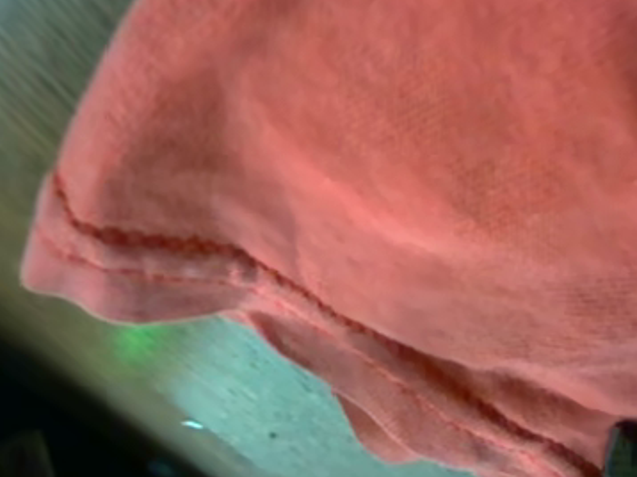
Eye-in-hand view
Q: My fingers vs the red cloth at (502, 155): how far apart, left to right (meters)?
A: That's 0.018 meters to the right.
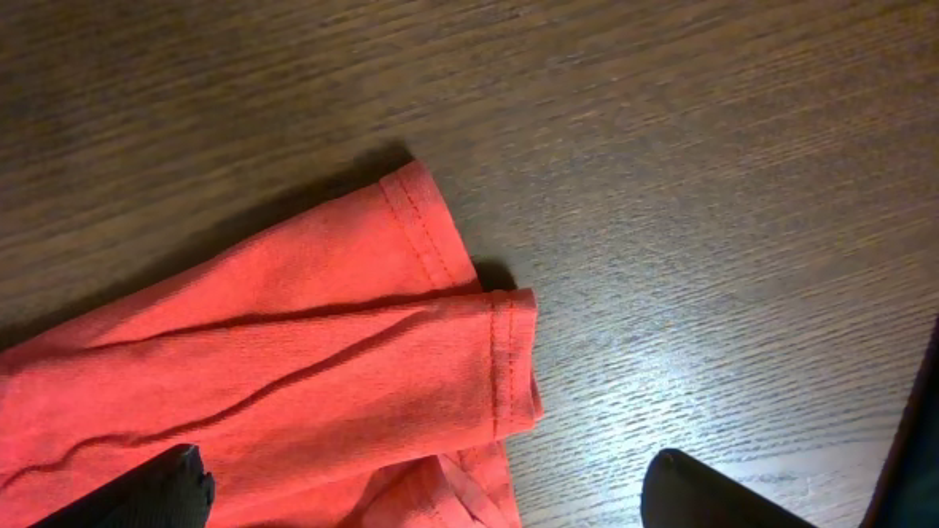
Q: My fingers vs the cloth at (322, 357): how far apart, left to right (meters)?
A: That's 0.034 meters to the left.
